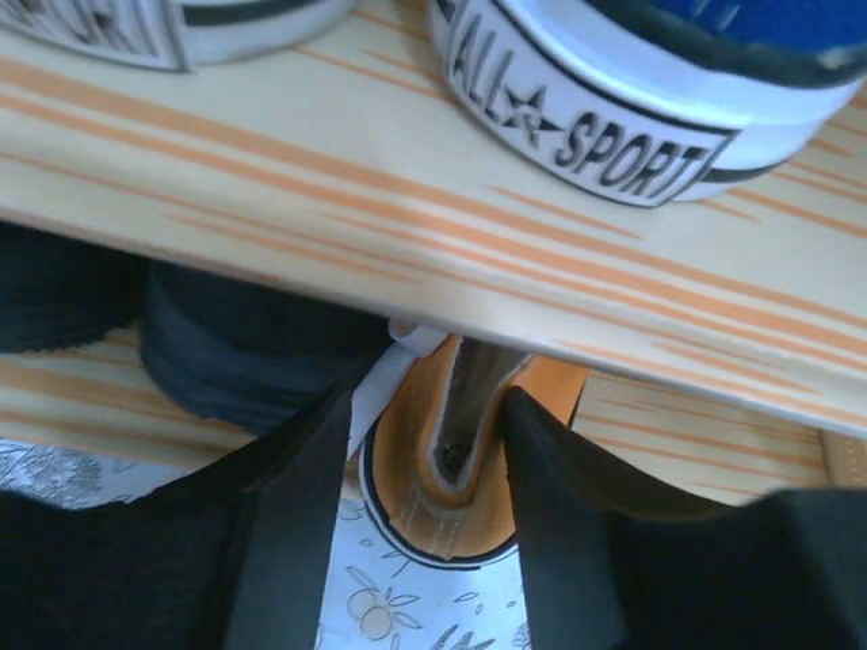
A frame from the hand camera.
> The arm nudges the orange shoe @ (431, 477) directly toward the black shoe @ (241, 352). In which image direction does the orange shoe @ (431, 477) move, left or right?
left
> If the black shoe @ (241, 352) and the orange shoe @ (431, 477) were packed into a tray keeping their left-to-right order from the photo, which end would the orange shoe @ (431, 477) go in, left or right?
right
